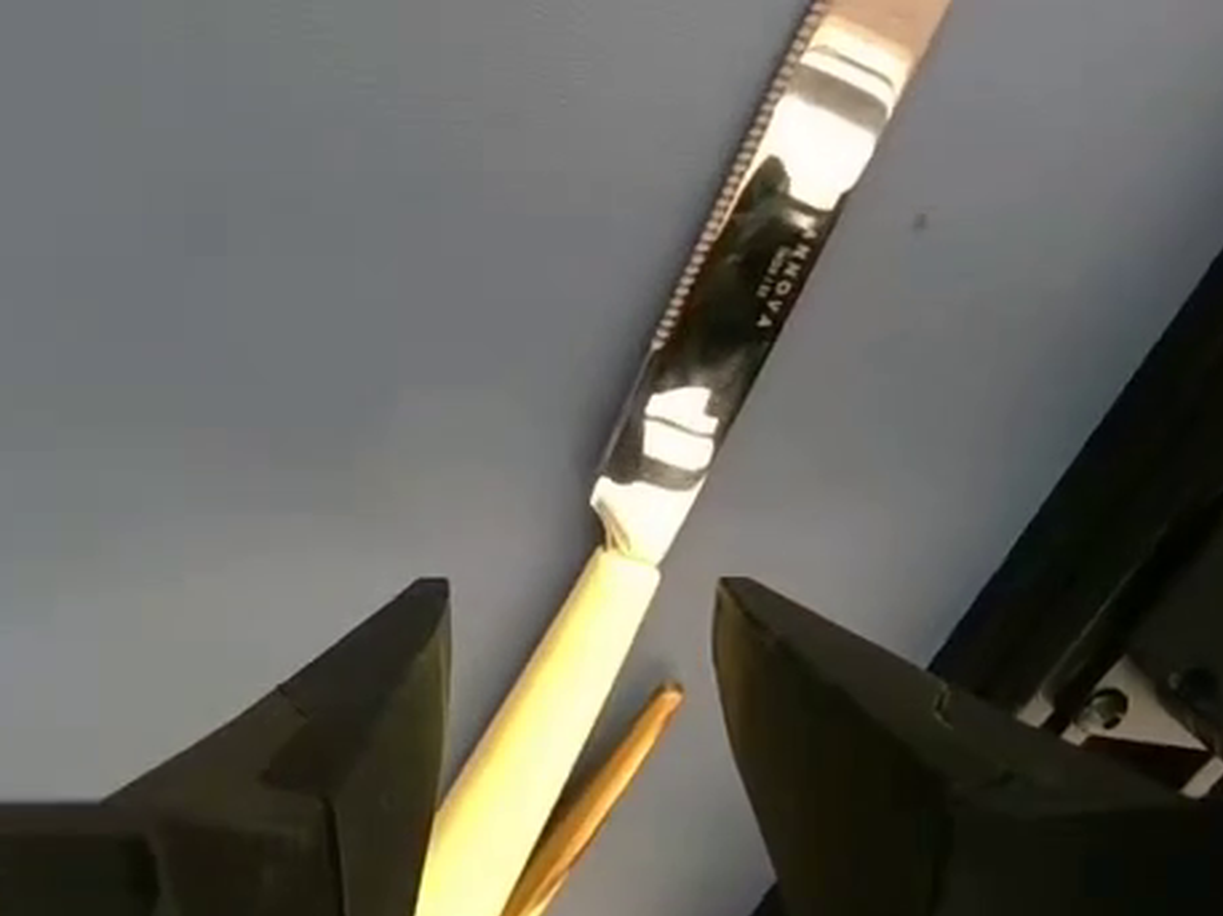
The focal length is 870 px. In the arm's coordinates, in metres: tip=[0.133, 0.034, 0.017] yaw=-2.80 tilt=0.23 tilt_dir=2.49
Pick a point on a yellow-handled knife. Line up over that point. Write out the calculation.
Yellow-handled knife: at (700, 441)
Going straight down, the gripper lands at: (562, 484)
Offset right in the image: about 0.021 m
Offset up in the image: about 0.007 m
Image right, in the arm's axes = (cos(yaw), sin(yaw)) = (cos(-2.80), sin(-2.80)) = (-0.942, -0.335)
Image up, in the arm's axes = (-sin(yaw), cos(yaw)) = (0.335, -0.942)
Move = offset right * image right + offset up * image up = 0.021 * (-0.942, -0.335) + 0.007 * (0.335, -0.942) = (-0.017, -0.014) m
Goal = tip + move = (0.133, 0.034) + (-0.017, -0.014) = (0.116, 0.020) m
Length of the move = sqrt((-0.017)^2 + (-0.014)^2) = 0.022 m
Lined up to begin with (within 0.02 m)? 0.022 >= 0.02, so no
